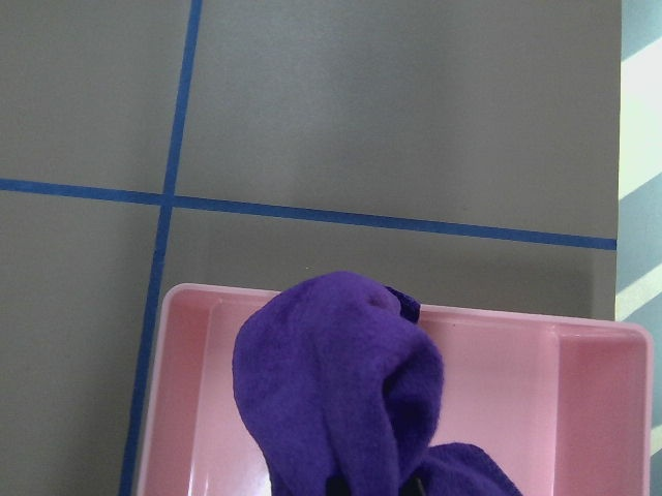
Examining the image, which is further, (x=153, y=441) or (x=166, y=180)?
(x=166, y=180)

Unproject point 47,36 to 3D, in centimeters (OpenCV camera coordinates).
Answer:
(-25.6, -18.9, 42.8)

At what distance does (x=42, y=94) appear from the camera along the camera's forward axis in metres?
0.421

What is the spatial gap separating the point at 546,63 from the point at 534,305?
8.92 inches

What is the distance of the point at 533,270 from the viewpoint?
42.5 cm

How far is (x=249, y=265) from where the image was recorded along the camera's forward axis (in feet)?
1.356

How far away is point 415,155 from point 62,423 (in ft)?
1.232

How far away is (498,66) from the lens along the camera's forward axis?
445 millimetres

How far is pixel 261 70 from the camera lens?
0.434m

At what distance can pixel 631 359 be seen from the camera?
13.28 inches

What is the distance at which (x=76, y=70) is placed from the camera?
0.425 metres

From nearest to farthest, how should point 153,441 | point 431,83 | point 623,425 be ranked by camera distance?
point 153,441 < point 623,425 < point 431,83

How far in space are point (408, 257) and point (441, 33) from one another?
0.213 metres

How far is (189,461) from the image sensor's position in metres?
0.384

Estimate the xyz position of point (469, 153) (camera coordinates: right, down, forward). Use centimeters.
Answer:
(12.4, -8.5, 43.4)

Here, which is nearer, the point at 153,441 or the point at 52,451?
the point at 153,441

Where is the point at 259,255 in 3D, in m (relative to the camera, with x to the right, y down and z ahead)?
(-0.063, 0.008, 0.415)

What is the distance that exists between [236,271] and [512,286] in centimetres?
24.2

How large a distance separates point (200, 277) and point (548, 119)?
0.346 meters

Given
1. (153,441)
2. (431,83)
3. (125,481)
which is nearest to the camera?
(153,441)

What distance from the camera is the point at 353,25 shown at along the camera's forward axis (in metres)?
0.443

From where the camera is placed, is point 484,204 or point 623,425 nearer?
point 623,425

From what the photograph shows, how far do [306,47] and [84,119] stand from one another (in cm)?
20.8
